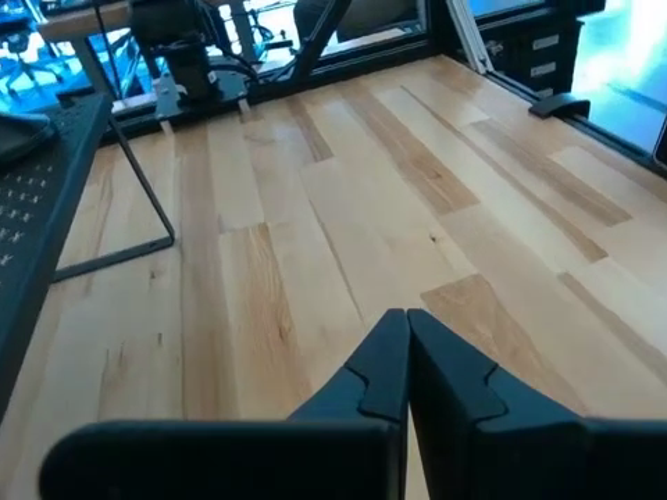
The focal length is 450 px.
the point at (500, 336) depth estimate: 28.3 cm
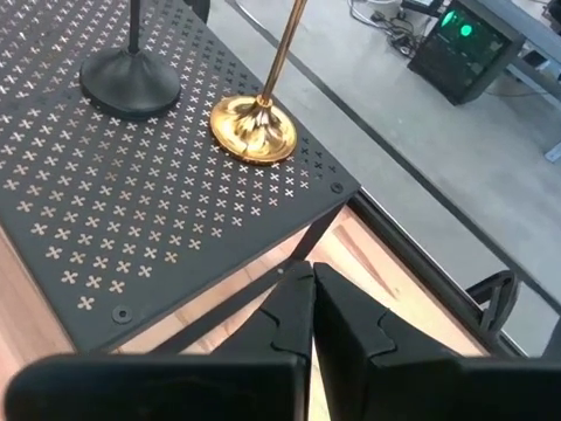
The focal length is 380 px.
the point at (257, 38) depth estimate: 222.4 cm
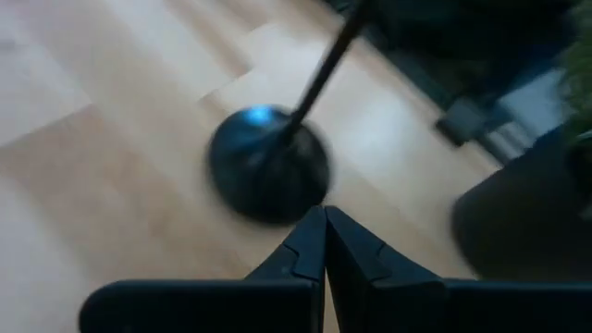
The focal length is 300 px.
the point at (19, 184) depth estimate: 13.1 cm
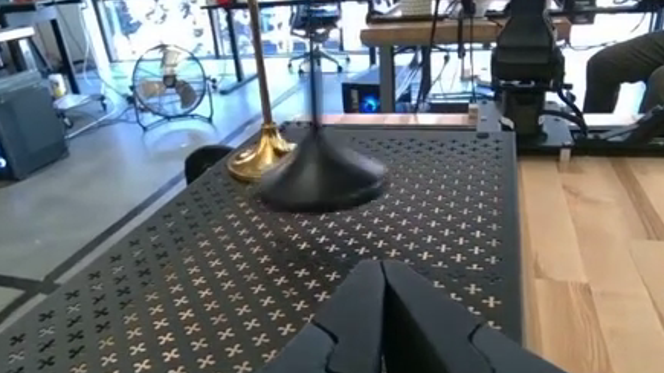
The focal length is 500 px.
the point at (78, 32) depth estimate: 508.8 cm
